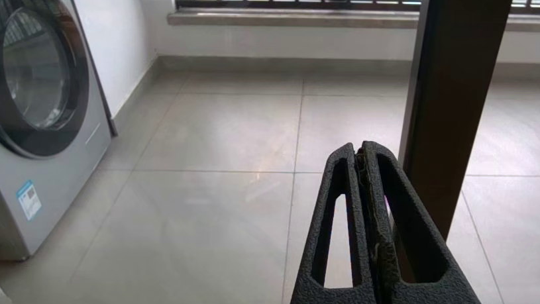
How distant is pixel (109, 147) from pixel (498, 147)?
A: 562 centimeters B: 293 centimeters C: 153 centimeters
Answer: C
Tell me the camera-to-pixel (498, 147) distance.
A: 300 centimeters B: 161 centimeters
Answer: B
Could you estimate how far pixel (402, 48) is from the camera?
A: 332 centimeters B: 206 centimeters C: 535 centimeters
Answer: B
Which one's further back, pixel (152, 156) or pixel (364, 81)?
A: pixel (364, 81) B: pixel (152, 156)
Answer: A
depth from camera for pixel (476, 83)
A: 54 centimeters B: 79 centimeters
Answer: A
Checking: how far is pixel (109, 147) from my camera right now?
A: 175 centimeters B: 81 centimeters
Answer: A
